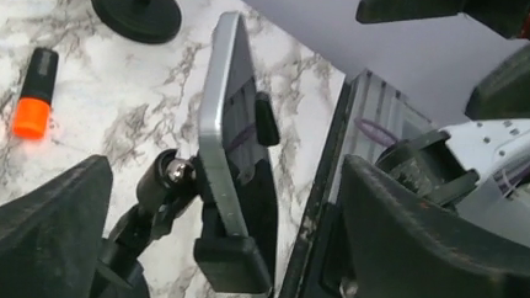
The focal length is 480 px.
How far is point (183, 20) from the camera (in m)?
0.64
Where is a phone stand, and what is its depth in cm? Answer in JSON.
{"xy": [129, 1], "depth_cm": 58.1}
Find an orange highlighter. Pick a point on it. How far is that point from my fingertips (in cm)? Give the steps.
Where the fingertips would meet: pixel (225, 167), depth ≈ 14.9 cm
Orange highlighter: pixel (31, 117), depth ≈ 41.6 cm
Forward = object depth - fingertip depth = 41.6 - 14.9 = 26.7 cm
Right of the fingertips ≈ -18.0 cm
Down from the fingertips ≈ -0.9 cm
Distance = √(forward² + right² + down²) = √(26.7² + (-18.0)² + (-0.9)²) = 32.2 cm
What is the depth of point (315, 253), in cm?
50.3
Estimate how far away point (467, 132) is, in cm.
46.9
